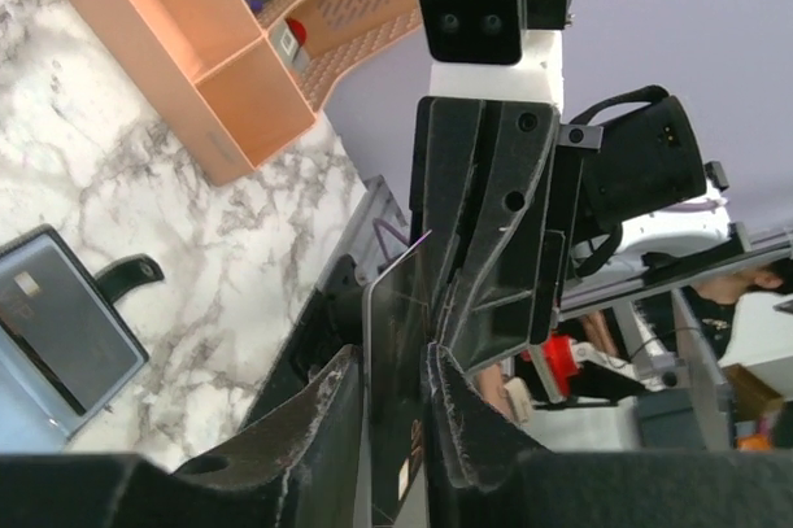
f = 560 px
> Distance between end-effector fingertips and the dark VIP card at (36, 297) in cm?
The gap is 25.3 centimetres.
